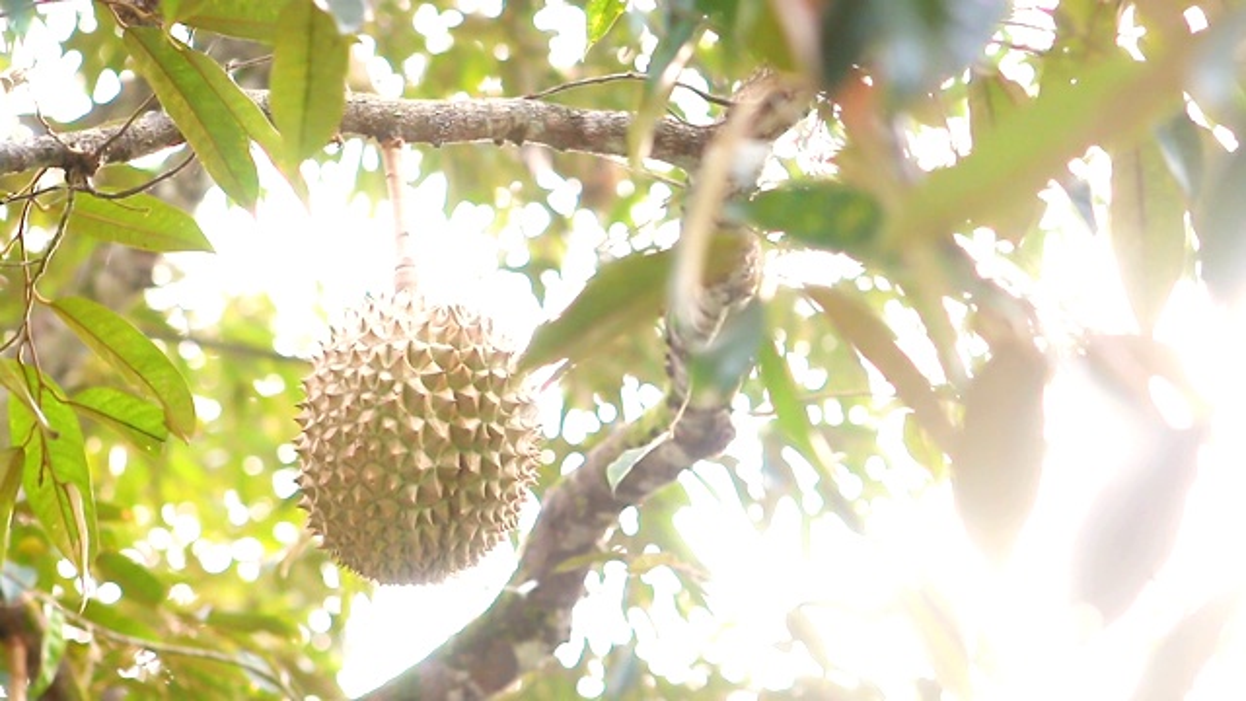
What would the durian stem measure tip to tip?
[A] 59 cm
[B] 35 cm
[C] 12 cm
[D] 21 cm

C

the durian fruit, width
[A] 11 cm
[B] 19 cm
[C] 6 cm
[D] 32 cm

B

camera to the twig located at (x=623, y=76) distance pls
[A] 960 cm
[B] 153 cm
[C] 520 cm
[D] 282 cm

B

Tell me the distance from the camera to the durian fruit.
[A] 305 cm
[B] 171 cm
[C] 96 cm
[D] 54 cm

B

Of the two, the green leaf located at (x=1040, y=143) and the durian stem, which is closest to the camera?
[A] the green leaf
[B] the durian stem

A

